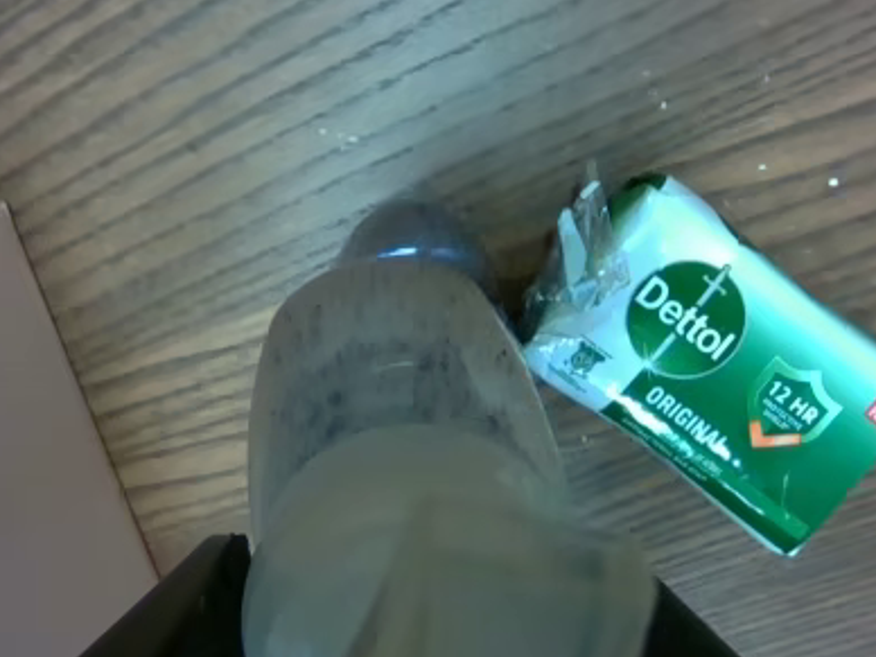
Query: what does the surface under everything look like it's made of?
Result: Wood or wood-look laminate
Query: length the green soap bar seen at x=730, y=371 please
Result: 9.4 centimeters
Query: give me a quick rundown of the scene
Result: A green and white Dettol Original pack with a crumpled, torn-looking end lies on the right, on a brown streaky-grained surface. A translucent, dark-speckled gripper finger fills the lower middle, with a dark shiny rounded shape just beyond its tip. A plain pale panel sits along the left edge, and a few small white specks are scattered near the top.
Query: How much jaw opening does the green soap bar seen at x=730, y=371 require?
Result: 5.2 centimeters
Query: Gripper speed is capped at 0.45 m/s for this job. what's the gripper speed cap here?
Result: The gripper speed cap is 0.45 m/s.
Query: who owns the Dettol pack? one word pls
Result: Unknown
